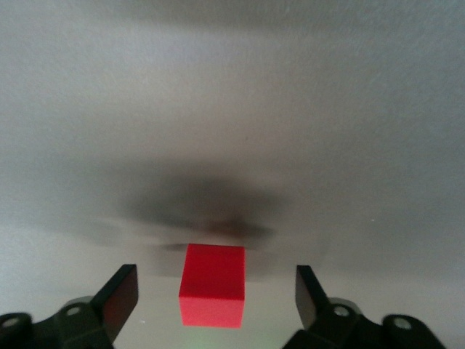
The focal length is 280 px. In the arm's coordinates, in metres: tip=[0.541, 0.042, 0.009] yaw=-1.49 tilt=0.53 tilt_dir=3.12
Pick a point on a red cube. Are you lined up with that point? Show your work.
Red cube: at (212, 288)
Going straight down, the gripper lands at: (217, 284)
Error right in the image ≈ -0.001 m
Error up in the image ≈ 0.017 m
Image right, in the arm's axes = (cos(yaw), sin(yaw)) = (cos(-1.49), sin(-1.49)) = (0.081, -0.997)
Image up, in the arm's axes = (-sin(yaw), cos(yaw)) = (0.997, 0.081)
Move = error right · image right + error up · image up = -0.001 · (0.081, -0.997) + 0.017 · (0.997, 0.081) = (0.017, 0.002) m
Goal = tip + move = (0.541, 0.042) + (0.017, 0.002) = (0.558, 0.044) m
Distance to move = √(0.017² + 0.002²) = 0.017 m
Lined up (within 0.02 m)? 0.017 < 0.02, so yes
